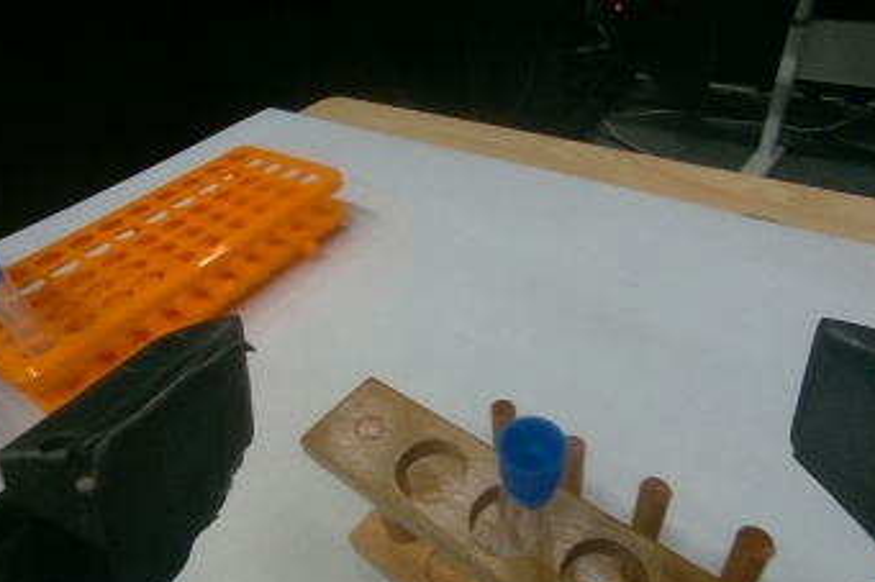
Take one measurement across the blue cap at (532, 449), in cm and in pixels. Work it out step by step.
Real size ≈ 2.1 cm
Opposite edges: (532, 416), (532, 506)
Apparent size = 506 - 416 = 90 px
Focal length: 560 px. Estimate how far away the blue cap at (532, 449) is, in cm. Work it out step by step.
Depth = focal length × real size / apparent size = 560 × 2.1 / 90 = 13.1 cm
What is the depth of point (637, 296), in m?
0.35
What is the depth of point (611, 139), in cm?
188.2
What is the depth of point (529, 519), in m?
0.14
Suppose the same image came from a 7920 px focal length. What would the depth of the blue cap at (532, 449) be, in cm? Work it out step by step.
Depth = focal length × real size / apparent size = 7920 × 2.1 / 90 = 184.8 cm
